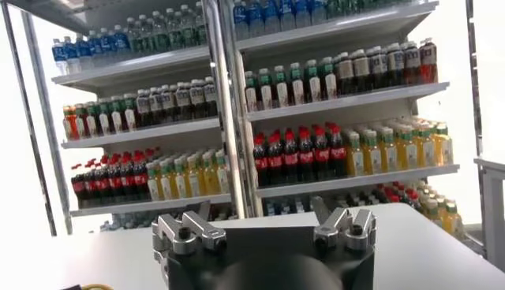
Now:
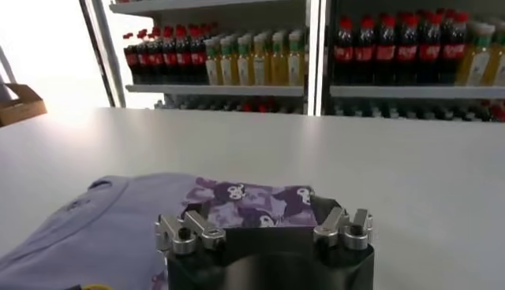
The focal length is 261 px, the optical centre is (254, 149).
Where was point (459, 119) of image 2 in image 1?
[363, 202]
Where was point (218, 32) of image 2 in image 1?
[161, 155]
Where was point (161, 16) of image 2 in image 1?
[110, 146]
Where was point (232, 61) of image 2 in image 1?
[170, 178]
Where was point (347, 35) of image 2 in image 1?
[260, 149]
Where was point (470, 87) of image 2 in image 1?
[360, 177]
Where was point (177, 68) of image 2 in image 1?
[122, 190]
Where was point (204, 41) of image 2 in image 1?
[146, 164]
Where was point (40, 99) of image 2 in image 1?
out of view
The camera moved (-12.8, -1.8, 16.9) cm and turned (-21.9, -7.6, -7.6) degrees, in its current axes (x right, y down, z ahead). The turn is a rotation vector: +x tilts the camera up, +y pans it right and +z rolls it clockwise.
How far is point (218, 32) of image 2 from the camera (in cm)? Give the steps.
In image 1: (161, 155)
Lens distortion: small
Corrected for the turn = (161, 155) rotated by (21.9, 7.6, 7.6) degrees = (200, 42)
Shift in x = 200 - 218 = -18 px
Pixels from centre = 200 - 254 = -54 px
Depth = (focal length * move right - pixels from centre * move ahead) / shift = (261 * (-12.8) - (-54) * 16.9) / (-18) = (-3340.8 - (-912.6)) / (-18) = -2428.2 / (-18) = 134.9 cm
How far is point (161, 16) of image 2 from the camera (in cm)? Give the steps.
In image 1: (110, 146)
Lens distortion: small
Corrected for the turn = (110, 146) rotated by (21.9, 7.6, 7.6) degrees = (150, 26)
Shift in x = 150 - 161 = -11 px
Pixels from centre = 150 - 254 = -104 px
Depth = (focal length * move right - pixels from centre * move ahead) / shift = (261 * (-12.8) - (-104) * 16.9) / (-11) = (-3340.8 - (-1757.6)) / (-11) = -1583.2 / (-11) = 143.9 cm
